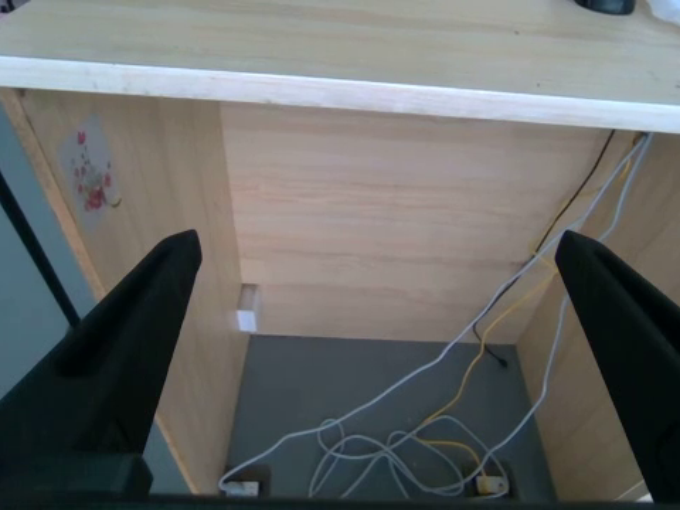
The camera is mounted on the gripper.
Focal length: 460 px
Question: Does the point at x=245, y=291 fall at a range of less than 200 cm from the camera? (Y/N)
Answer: Y

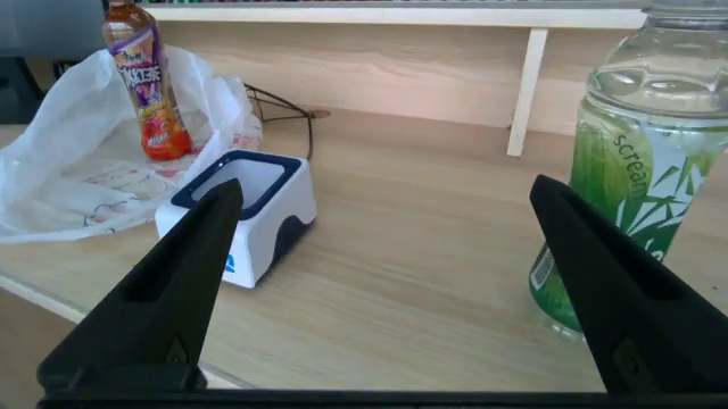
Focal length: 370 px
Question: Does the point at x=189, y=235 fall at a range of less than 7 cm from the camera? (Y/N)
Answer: N

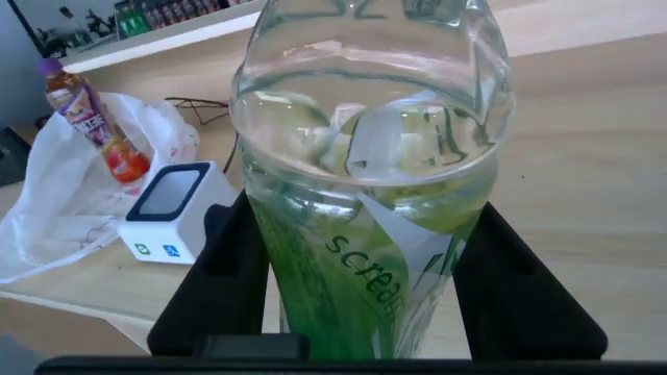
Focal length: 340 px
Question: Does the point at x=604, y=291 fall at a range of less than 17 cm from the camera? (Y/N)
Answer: N

